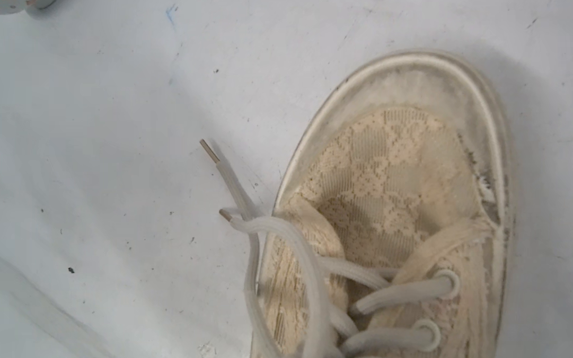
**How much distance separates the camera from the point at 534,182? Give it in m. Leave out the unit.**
0.143

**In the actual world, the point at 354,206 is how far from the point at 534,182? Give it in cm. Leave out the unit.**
7.7

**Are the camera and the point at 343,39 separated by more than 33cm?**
no

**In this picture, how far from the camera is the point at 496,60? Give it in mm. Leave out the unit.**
162

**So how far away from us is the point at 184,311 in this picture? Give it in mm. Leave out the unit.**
199

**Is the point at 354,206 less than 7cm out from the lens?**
no

